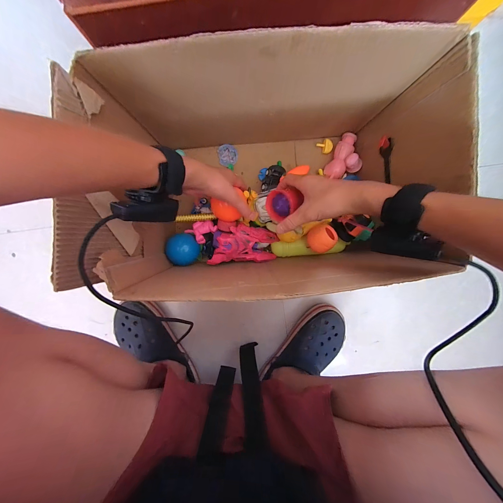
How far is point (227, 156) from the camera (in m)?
0.459
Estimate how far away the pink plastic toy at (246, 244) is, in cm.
41.8
